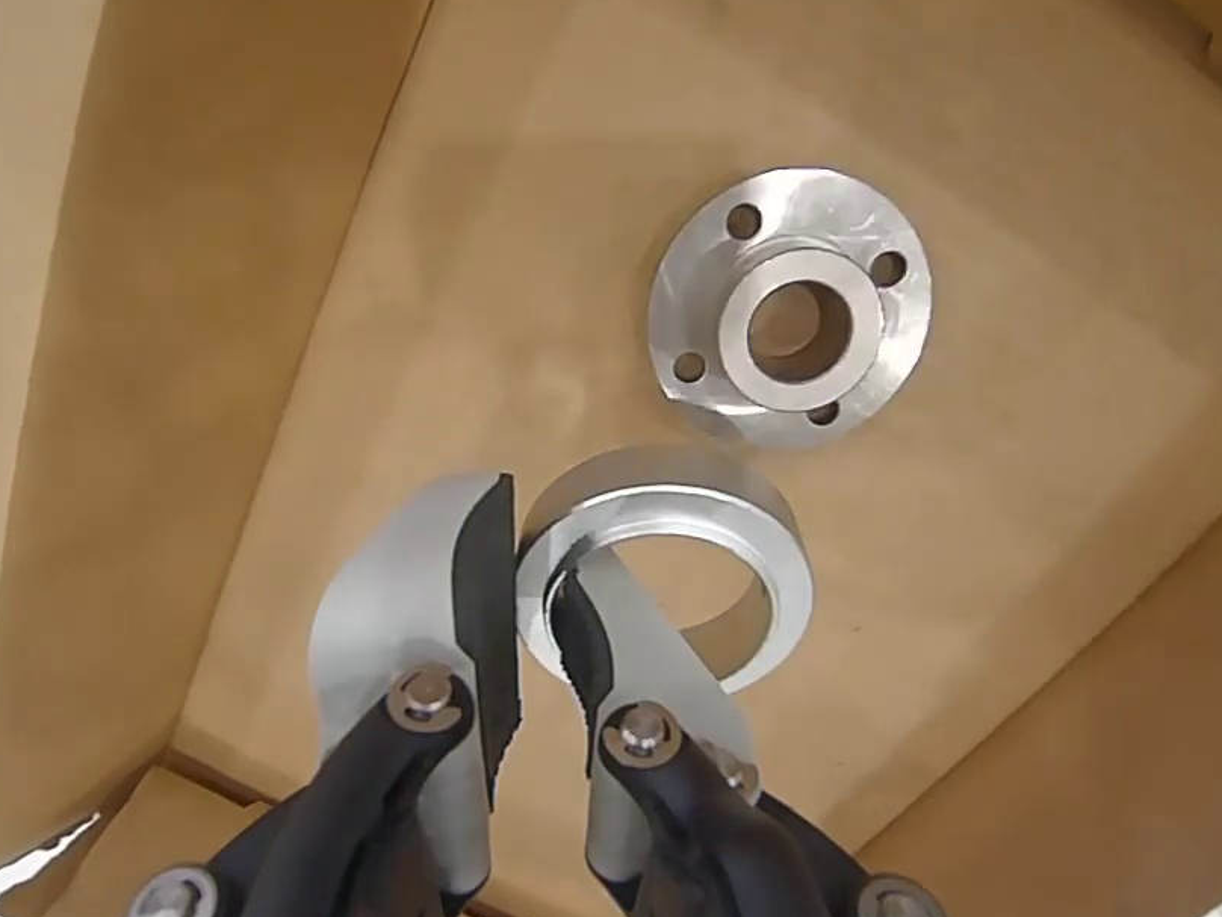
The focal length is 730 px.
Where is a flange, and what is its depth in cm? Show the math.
Pixel: (682, 292)
Endpoints: (675, 235), (908, 376)
Size in the image = sqrt((908 - 675)**2 + (376 - 235)**2) = 272 px
Actual size ~ 5.5 cm
Distance = focal length * actual size / size in the image = 730 * 5.5 / 272 = 14.8 cm
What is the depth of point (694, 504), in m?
0.109
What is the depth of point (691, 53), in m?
0.134
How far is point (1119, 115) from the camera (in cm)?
12.6
